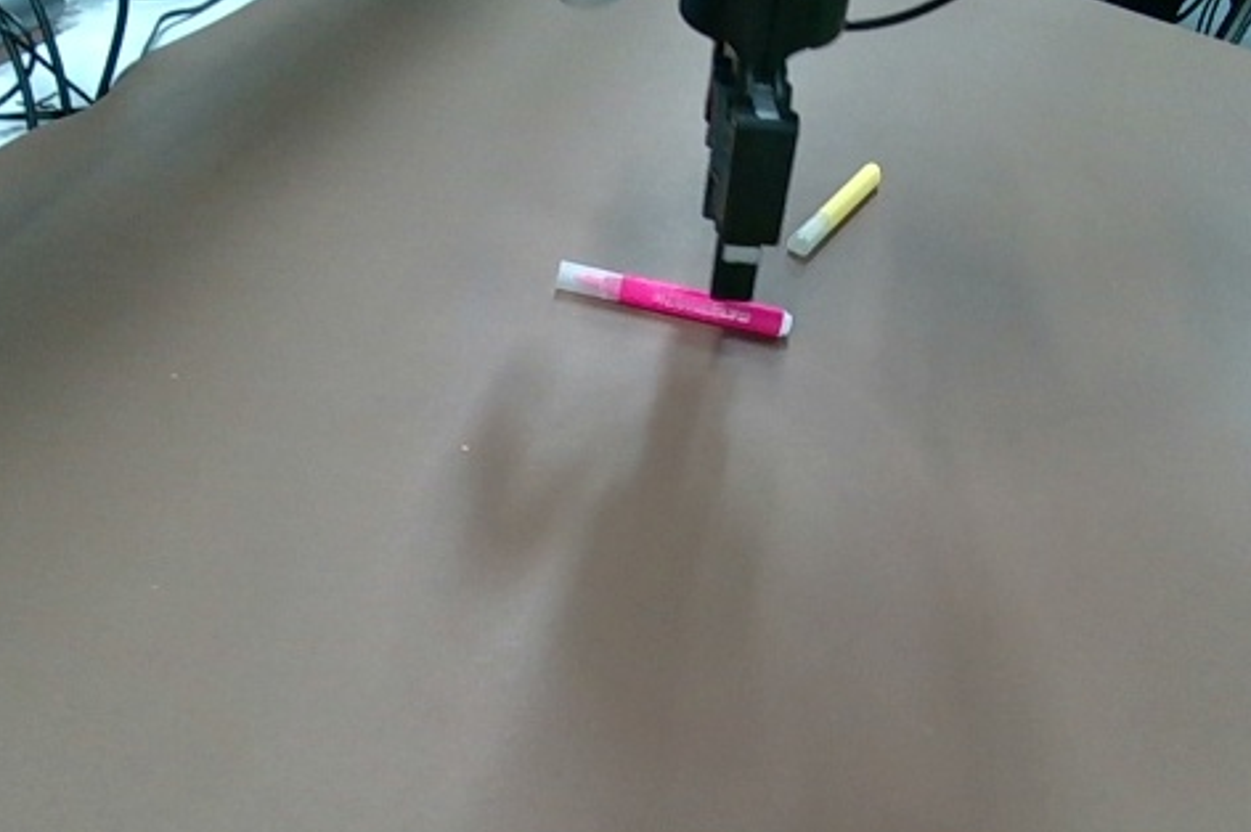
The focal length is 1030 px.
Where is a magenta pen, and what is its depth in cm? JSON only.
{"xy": [637, 292], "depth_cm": 57.4}
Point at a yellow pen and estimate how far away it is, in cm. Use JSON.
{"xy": [865, 181], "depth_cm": 71.1}
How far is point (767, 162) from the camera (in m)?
0.45
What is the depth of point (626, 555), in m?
0.46
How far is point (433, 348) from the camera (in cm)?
52.2
